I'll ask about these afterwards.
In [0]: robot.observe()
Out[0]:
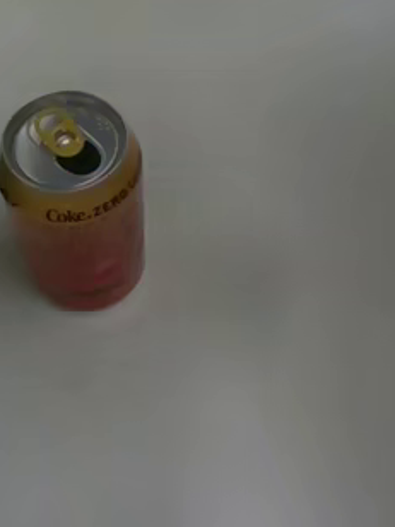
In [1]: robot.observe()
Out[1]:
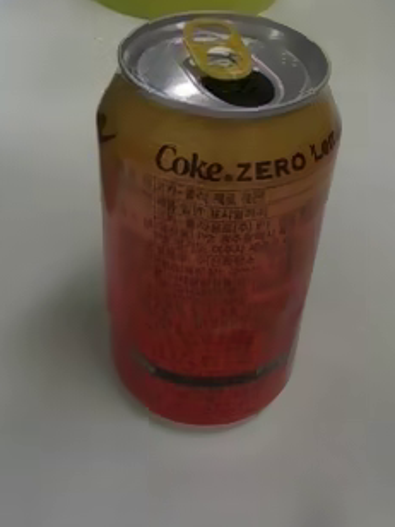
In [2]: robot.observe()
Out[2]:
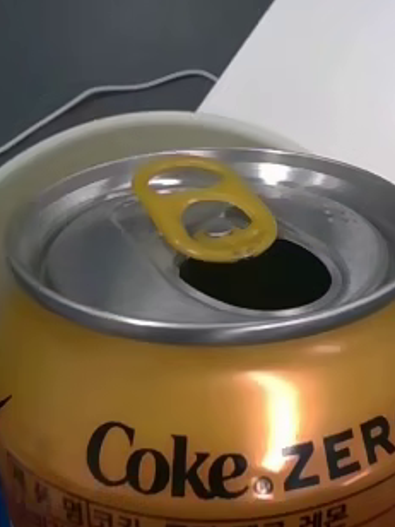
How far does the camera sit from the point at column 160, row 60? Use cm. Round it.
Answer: approx. 141 centimetres
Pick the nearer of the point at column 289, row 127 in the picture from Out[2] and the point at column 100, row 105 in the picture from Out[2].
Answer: the point at column 289, row 127 in the picture from Out[2]
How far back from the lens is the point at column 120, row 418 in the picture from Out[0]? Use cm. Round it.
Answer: approx. 37 centimetres
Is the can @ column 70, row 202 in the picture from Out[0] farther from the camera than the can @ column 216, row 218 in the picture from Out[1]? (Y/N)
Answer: Y
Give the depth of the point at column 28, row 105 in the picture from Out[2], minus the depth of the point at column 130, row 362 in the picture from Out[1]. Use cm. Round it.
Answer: 114 centimetres
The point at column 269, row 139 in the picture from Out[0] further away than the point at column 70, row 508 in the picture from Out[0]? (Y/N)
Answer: Y
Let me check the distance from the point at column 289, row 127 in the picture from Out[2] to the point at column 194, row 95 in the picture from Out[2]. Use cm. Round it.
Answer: approx. 87 centimetres
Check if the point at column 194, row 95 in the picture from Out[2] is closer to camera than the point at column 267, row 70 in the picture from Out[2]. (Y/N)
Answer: N
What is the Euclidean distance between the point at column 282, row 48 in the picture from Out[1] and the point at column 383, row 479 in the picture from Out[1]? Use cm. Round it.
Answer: approx. 15 centimetres
